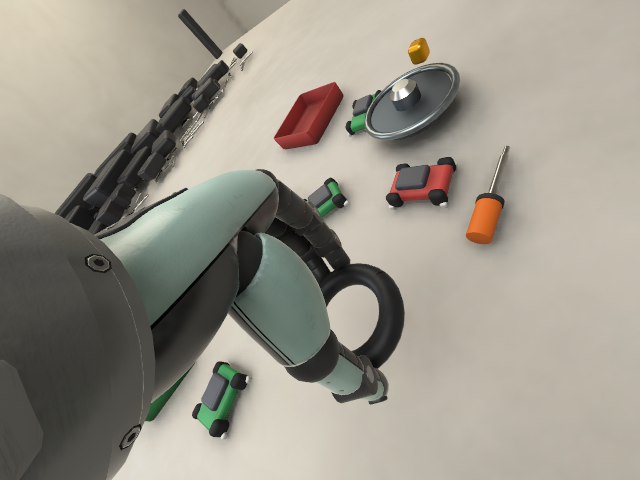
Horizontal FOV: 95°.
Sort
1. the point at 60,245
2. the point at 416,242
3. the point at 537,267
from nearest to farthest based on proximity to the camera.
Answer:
the point at 60,245 → the point at 537,267 → the point at 416,242

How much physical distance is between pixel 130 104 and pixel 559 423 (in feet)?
10.224

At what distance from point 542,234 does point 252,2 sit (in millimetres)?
3423

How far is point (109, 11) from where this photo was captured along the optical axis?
229.0 cm

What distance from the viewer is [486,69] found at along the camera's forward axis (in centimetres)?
38.9

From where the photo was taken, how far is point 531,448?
190 mm

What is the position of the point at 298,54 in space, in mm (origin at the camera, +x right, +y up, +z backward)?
(-67, 576, -910)

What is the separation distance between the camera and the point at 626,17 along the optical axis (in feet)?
1.001

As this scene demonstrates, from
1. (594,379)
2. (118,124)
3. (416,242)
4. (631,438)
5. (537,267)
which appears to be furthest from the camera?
(118,124)

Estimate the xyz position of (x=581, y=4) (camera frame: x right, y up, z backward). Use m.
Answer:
(0.311, 0.280, -0.349)

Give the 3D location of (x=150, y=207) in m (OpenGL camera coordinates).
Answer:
(-0.048, 0.009, -0.083)

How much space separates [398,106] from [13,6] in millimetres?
2978

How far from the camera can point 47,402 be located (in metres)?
0.035

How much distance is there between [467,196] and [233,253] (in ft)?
0.968

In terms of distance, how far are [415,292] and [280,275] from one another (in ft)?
0.758

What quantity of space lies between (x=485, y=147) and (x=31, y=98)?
2.932 metres

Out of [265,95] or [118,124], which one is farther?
[118,124]

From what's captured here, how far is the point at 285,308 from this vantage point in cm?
9.1

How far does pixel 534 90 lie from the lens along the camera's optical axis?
0.327 metres

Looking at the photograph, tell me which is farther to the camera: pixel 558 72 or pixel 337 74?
pixel 337 74

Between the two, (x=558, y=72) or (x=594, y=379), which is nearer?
(x=594, y=379)

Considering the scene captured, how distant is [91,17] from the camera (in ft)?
7.287

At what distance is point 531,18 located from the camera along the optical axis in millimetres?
387
